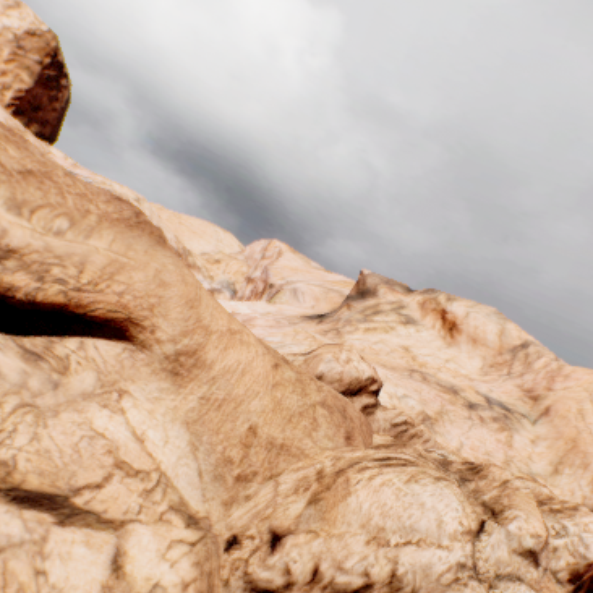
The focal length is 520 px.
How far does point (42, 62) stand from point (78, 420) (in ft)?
248

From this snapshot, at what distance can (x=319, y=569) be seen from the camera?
9.05 m

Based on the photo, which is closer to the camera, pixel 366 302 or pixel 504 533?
pixel 504 533

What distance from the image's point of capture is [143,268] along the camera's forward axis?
1174cm

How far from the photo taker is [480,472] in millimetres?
12239

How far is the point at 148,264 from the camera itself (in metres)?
11.8

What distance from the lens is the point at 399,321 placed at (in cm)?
3371

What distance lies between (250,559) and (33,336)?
6.16 m

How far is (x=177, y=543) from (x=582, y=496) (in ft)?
50.4

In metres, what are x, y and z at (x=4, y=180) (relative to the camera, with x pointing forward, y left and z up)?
(11.63, 5.61, 2.10)

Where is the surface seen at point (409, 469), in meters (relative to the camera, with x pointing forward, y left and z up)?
(10.05, -2.32, -3.57)

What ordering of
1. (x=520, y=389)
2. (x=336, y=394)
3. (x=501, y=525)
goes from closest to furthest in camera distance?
(x=501, y=525), (x=336, y=394), (x=520, y=389)

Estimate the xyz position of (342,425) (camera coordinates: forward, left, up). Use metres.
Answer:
(13.15, -1.22, -3.41)

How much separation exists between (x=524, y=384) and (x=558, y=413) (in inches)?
184

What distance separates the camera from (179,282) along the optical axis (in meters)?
12.1

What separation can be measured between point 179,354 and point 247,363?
5.04 ft

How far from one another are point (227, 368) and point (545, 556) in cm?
849

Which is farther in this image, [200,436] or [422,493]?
[200,436]

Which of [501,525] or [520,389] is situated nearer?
[501,525]

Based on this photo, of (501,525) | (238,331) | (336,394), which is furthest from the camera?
(336,394)

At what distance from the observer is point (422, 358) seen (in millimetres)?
28814

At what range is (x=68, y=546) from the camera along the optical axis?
7915mm

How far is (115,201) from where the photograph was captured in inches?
522
